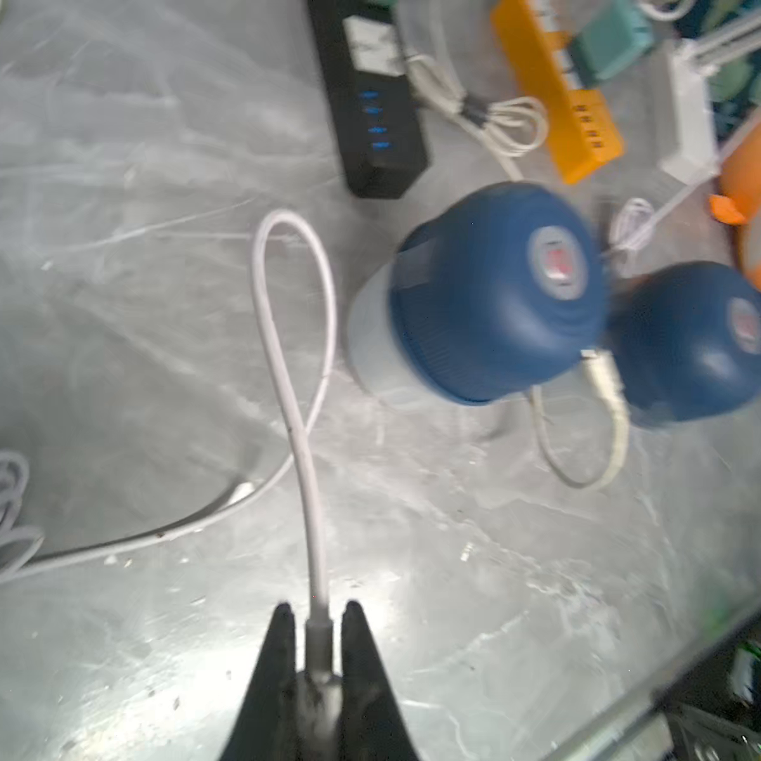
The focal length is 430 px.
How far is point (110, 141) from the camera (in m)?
0.219
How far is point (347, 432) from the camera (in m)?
0.246
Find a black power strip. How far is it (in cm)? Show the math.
Location: (383, 154)
Edge pixels: (329, 104), (409, 86)
Size in the image = sqrt((409 - 329)^2 + (104 - 86)^2) = 82 px
Real size ≈ 5.3 cm
Distance = focal length * real size / size in the image = 430 * 5.3 / 82 = 27.8 cm
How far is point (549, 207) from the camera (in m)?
0.174
